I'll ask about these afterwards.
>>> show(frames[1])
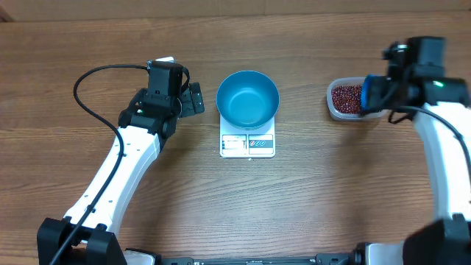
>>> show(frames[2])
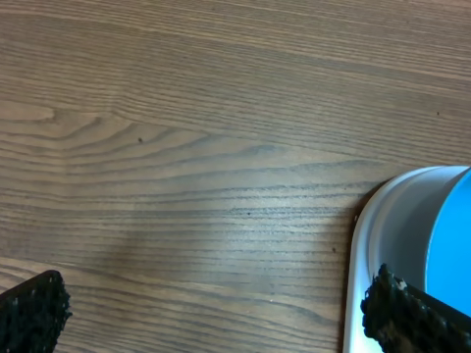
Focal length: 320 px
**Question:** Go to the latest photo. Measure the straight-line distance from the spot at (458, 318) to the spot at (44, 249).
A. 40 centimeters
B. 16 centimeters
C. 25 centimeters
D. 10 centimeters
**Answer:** C. 25 centimeters

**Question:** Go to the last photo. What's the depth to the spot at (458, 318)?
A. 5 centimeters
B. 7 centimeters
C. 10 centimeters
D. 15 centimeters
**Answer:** B. 7 centimeters

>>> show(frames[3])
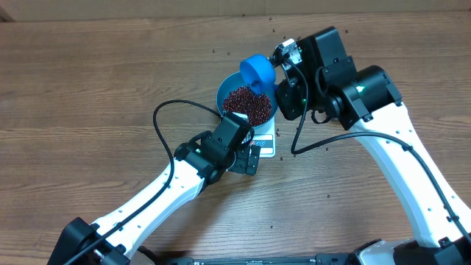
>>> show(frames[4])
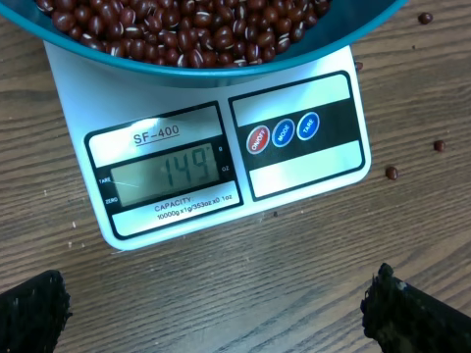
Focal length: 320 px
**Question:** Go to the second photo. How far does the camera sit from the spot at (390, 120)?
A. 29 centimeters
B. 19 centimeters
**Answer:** A. 29 centimeters

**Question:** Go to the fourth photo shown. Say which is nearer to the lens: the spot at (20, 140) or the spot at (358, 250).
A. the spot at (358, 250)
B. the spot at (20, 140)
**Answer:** B. the spot at (20, 140)

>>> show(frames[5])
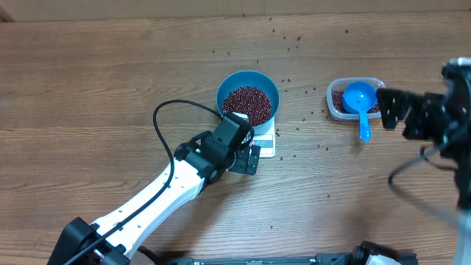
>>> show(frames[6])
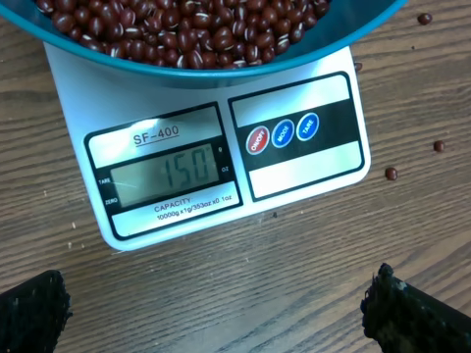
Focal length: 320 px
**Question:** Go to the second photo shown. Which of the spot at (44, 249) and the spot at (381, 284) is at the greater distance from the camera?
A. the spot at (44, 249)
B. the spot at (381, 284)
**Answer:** A. the spot at (44, 249)

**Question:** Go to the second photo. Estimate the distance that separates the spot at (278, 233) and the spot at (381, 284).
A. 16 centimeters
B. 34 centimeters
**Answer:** A. 16 centimeters

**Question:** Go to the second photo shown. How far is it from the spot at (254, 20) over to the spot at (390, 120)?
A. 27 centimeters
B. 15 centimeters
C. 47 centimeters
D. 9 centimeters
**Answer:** B. 15 centimeters

